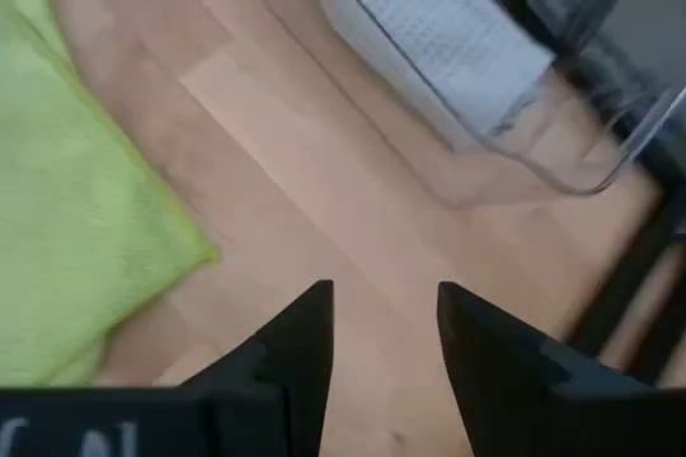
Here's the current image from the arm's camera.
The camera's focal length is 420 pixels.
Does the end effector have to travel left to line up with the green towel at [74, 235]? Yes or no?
Yes

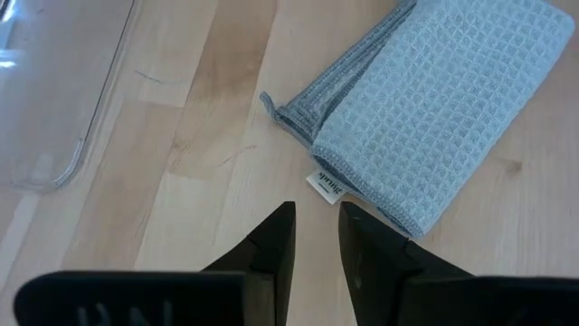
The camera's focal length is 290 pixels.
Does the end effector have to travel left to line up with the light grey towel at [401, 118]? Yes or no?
No

